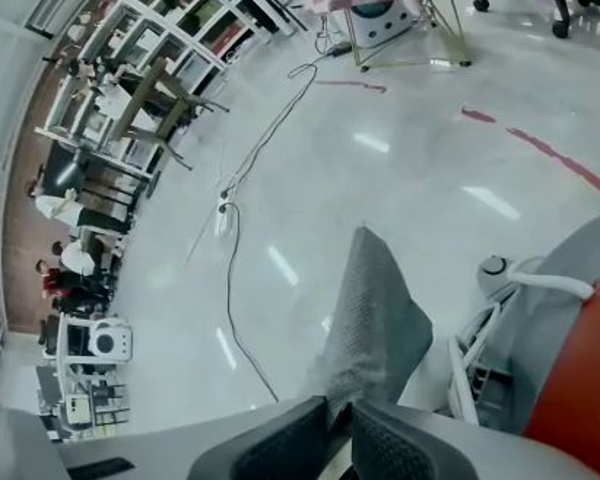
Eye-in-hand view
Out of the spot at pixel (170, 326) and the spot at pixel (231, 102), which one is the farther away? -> The farther one is the spot at pixel (231, 102).
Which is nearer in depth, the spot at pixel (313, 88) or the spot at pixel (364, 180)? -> The spot at pixel (364, 180) is the nearer one.
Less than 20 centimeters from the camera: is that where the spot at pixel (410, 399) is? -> no
